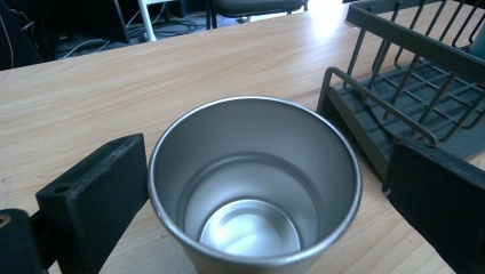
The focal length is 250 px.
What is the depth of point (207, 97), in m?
0.26
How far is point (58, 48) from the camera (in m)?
1.60
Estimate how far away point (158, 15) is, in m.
1.83
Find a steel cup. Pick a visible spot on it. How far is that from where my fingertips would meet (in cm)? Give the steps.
Where the fingertips would meet: at (263, 153), depth ≈ 11.4 cm
Steel cup: at (255, 184), depth ≈ 15.6 cm
Forward = object depth − fingertip depth = 15.6 − 11.4 = 4.2 cm
Right of the fingertips ≈ -0.1 cm
Down from the fingertips ≈ 2.2 cm
Distance = √(forward² + right² + down²) = √(4.2² + (-0.1)² + 2.2²) = 4.7 cm
